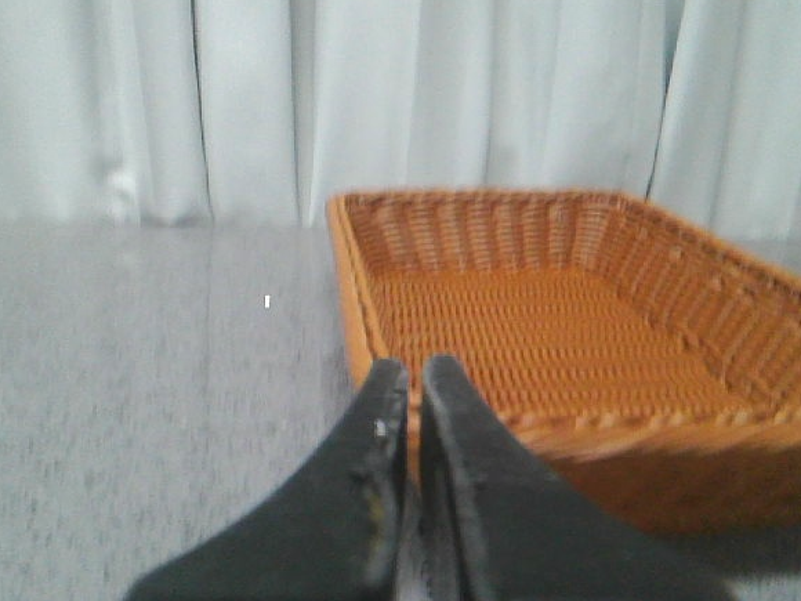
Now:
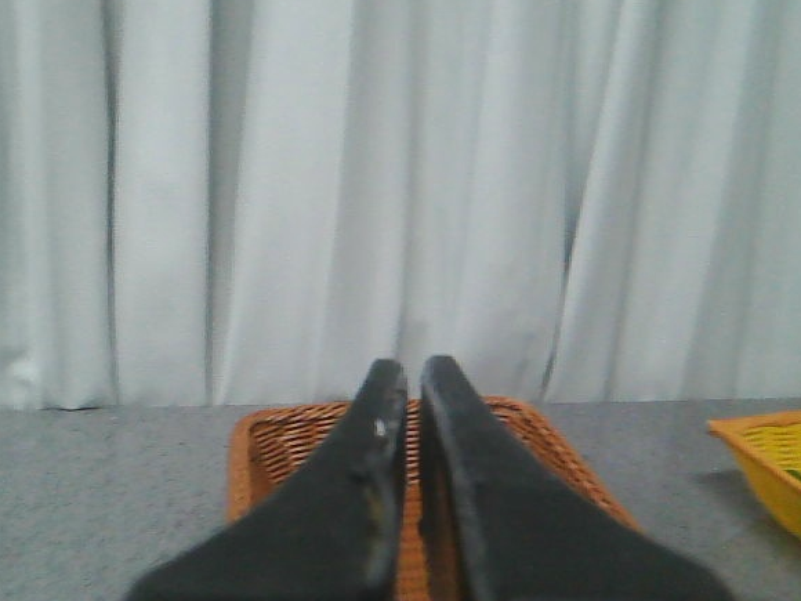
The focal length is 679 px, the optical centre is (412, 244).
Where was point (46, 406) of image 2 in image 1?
[144, 220]
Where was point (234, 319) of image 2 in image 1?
[319, 133]
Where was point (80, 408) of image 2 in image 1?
[177, 221]
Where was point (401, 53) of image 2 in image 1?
out of view
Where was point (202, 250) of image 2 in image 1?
[286, 55]
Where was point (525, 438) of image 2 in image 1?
[627, 225]
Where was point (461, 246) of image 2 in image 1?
[554, 56]
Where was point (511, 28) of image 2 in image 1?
out of view
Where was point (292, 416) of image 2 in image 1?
[382, 196]
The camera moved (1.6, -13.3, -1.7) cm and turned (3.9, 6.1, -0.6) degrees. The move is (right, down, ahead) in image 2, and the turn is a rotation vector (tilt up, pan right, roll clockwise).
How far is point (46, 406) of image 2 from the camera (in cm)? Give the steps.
In image 1: (144, 220)
Lens distortion: small
Corrected for the turn = (144, 220) rotated by (-3.9, -6.1, 0.6) degrees = (57, 263)
Shift in y = 263 - 406 = -143 px
Pixels from centre = 263 - 244 = 19 px
Depth = (focal length * move down - pixels from centre * move ahead) / shift = (679 * (-13.3) - 19 * (-1.7)) / (-143) = (-9030.7 - (-32.3)) / (-143) = -8998.4 / (-143) = 62.9 cm
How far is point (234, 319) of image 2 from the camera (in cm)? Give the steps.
In image 1: (319, 133)
Lens distortion: small
Corrected for the turn = (319, 133) rotated by (-3.9, -6.1, 0.6) degrees = (246, 177)
Shift in y = 177 - 319 = -142 px
Pixels from centre = 177 - 244 = -67 px
Depth = (focal length * move down - pixels from centre * move ahead) / shift = (679 * (-13.3) - (-67) * (-1.7)) / (-142) = (-9030.7 - 113.9) / (-142) = -9144.6 / (-142) = 64.4 cm
